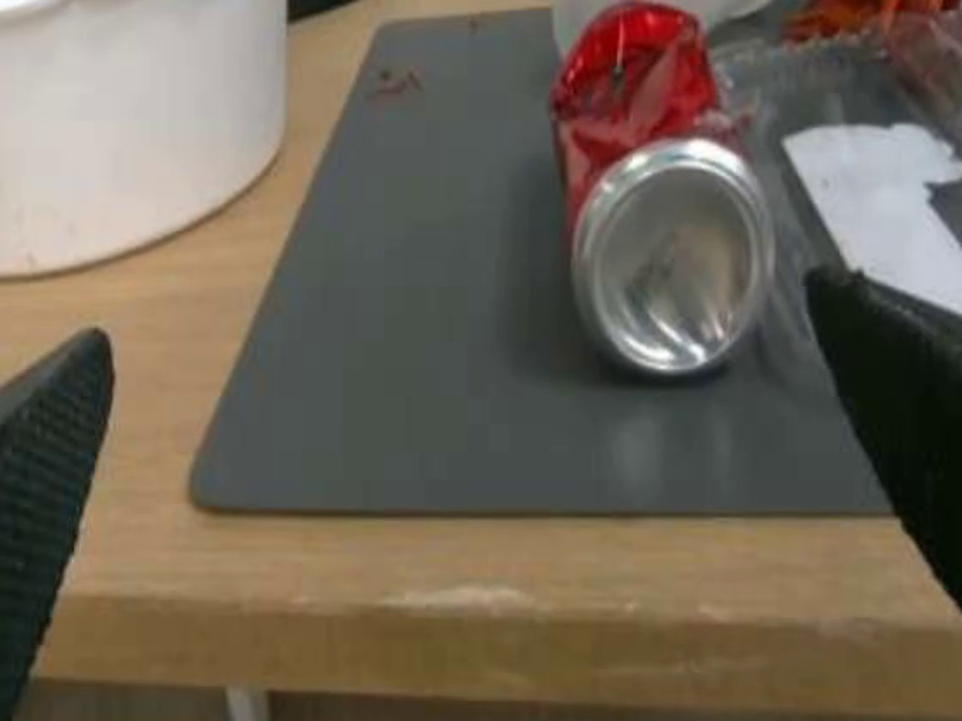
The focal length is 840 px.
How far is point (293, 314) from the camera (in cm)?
30.3
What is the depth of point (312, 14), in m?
0.634
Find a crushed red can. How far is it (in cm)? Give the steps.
Location: (669, 213)
Edge pixels: (565, 200), (753, 176)
Size in the image = sqrt((753 - 565)^2 + (200 - 176)^2) = 190 px
True size ≈ 5.0 cm
Depth = focal length * true size / size in the image = 840 * 5.0 / 190 = 22.1 cm
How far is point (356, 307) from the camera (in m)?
0.301
